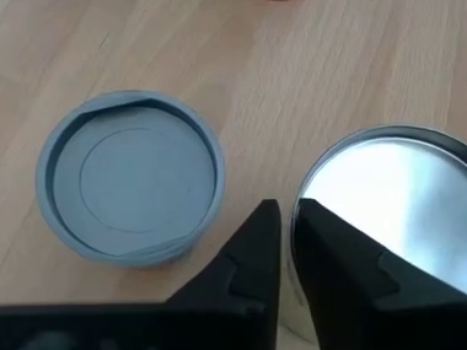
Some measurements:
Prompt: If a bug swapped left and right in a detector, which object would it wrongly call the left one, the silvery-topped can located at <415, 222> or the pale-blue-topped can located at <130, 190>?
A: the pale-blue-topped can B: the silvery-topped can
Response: B

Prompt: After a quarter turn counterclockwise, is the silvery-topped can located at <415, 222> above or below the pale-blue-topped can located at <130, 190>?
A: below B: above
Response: B

